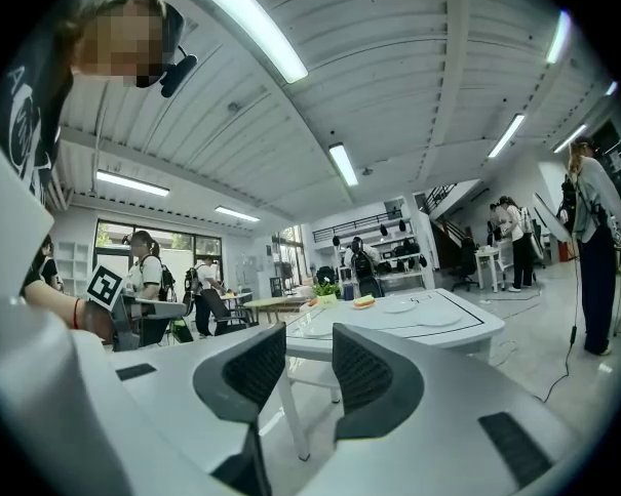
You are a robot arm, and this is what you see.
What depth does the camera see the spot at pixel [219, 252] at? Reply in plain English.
Estimated at 4.46m.
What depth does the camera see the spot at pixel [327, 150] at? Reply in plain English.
Estimated at 2.27m.
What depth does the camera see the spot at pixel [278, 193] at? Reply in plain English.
Estimated at 3.35m.
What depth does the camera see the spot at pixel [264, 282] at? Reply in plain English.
Estimated at 5.20m.
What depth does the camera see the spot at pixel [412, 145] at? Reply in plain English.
Estimated at 2.20m.
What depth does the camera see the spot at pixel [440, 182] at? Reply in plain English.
Estimated at 3.11m.
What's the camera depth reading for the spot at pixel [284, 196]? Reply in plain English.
Estimated at 3.53m.
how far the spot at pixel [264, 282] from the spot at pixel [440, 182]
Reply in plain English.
Roughly 6.08m in a straight line.
